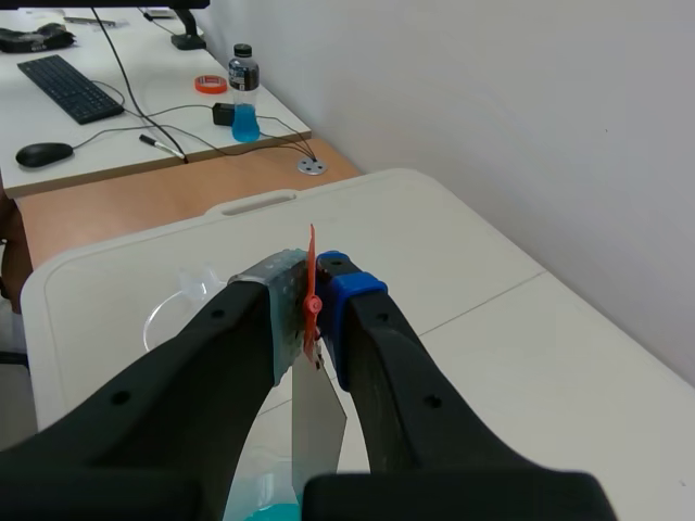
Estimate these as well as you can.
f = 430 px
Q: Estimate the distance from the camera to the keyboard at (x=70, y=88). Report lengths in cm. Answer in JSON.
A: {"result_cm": 112.2}
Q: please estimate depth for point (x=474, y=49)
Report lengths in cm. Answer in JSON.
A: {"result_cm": 68.5}
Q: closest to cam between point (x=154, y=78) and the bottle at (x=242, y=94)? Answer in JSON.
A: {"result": "bottle at (x=242, y=94)"}
